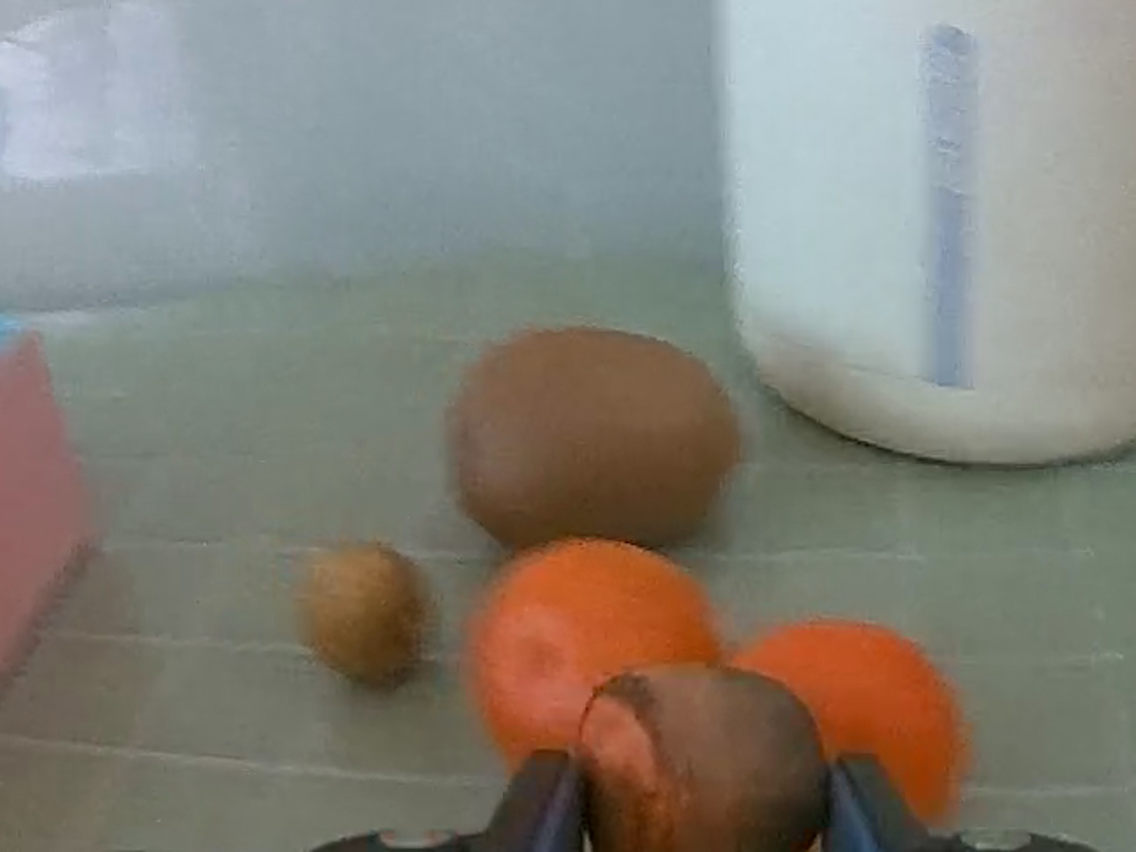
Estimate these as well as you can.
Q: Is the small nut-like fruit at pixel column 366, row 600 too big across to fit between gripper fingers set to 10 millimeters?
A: yes
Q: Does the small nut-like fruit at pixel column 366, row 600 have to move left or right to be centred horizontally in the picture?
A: right
